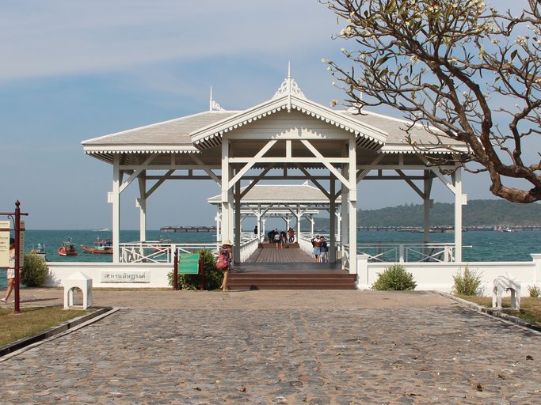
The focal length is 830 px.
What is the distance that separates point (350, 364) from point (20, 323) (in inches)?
250

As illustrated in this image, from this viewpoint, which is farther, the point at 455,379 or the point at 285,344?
the point at 285,344

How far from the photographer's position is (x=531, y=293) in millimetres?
22575

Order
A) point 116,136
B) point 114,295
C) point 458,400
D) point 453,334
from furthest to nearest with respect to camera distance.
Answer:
1. point 116,136
2. point 114,295
3. point 453,334
4. point 458,400

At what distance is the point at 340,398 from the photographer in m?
8.28

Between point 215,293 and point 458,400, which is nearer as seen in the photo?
point 458,400

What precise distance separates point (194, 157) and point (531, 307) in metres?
12.0

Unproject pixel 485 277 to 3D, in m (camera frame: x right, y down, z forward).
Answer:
(6.24, 2.17, 23.87)

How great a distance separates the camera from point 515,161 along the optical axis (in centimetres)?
1213

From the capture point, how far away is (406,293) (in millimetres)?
21069

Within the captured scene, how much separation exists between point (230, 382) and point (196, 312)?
7.09 meters

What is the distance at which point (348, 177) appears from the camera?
23638 millimetres

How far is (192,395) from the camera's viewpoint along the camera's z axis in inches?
332

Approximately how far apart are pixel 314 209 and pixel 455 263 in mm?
27906

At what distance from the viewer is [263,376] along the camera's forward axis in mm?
9467

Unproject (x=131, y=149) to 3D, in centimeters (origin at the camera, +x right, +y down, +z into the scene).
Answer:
(-410, -159, 2478)

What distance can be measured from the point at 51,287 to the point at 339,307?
1011cm

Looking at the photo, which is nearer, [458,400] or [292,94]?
[458,400]

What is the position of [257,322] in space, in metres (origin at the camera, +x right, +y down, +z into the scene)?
(-0.22, 2.09, 14.52)

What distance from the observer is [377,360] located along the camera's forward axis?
10.5 m

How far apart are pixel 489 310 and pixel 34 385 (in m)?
9.84

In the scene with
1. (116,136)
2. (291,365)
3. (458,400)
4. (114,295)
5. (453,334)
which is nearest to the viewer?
(458,400)

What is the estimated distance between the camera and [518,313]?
15.7 meters
